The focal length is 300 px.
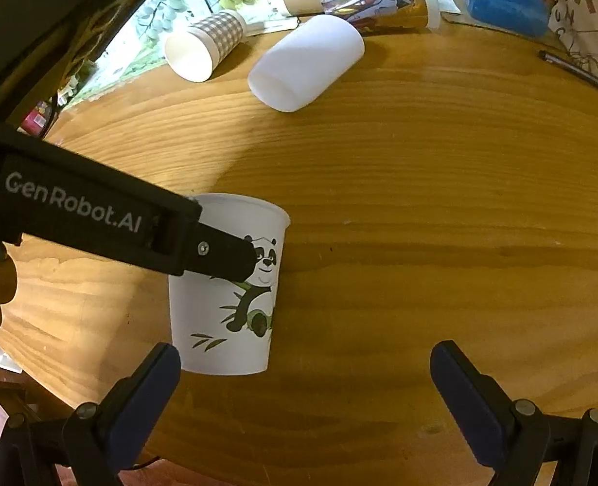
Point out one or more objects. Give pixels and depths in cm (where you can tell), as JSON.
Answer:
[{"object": "tabletop", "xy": [448, 230], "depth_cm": 17.5}, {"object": "blue case", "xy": [505, 9]}]

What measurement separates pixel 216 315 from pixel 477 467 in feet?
0.575

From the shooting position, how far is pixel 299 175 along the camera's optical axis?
21.4 cm

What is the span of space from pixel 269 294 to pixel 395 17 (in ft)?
0.943

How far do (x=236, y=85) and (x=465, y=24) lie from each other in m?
0.290

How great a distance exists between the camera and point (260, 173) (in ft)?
0.732

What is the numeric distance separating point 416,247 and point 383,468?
136mm

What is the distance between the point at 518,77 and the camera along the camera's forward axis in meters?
0.210

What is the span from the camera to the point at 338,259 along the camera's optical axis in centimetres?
18.5

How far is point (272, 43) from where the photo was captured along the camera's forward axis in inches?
11.71

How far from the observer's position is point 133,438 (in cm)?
6.5

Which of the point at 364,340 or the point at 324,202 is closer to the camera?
the point at 364,340

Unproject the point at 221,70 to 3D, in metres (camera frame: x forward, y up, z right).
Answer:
(0.296, 0.198, -0.089)

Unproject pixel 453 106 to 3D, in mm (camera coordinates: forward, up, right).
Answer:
(210, 116, 128)

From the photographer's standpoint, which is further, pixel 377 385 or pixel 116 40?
pixel 116 40

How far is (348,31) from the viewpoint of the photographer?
199 millimetres

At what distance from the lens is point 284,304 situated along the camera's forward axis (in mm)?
182

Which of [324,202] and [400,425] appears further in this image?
[324,202]
